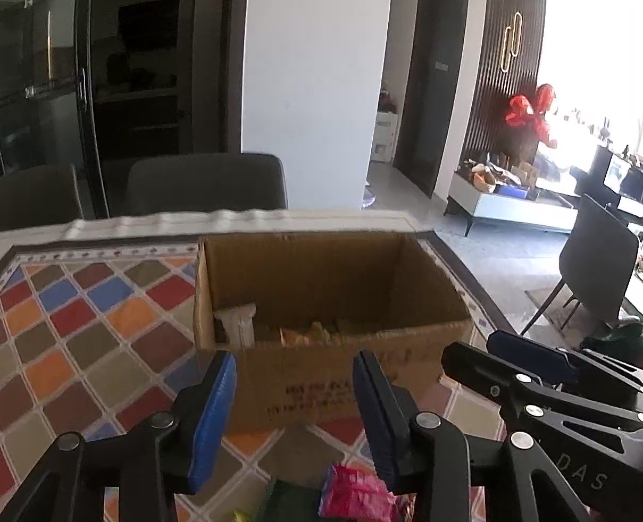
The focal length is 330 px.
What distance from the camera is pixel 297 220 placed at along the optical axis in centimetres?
69.2

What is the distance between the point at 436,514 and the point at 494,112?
2839 mm

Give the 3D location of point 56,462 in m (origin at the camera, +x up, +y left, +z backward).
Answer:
(-0.043, 0.056, -0.042)

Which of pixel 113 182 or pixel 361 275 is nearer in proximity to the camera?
pixel 361 275

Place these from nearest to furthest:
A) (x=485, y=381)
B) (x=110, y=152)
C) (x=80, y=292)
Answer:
(x=485, y=381) < (x=80, y=292) < (x=110, y=152)

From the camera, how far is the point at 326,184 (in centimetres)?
152.9

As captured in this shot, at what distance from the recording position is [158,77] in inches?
104.09

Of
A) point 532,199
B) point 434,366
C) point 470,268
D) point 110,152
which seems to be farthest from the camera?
point 110,152

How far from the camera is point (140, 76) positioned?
2597 mm

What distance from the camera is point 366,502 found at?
0.763 feet

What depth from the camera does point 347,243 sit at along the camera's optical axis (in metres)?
0.359

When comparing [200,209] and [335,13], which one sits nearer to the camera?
[200,209]

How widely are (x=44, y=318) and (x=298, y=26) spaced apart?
4.281 feet

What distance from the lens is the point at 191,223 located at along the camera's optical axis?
0.633m

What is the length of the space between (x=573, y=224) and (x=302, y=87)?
9.774ft

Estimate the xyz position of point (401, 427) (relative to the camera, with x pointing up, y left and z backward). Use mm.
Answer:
(-41, -21, -73)

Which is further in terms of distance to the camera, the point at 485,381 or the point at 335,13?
the point at 335,13

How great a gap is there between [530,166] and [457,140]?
2.228 ft

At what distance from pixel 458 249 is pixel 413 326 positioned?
2041 millimetres

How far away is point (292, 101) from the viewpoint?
126.3 centimetres

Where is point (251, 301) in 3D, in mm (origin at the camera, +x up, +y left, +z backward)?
(-47, 81, -373)

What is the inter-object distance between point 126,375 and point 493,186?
2.434 m

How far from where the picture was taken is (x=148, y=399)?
0.306 meters
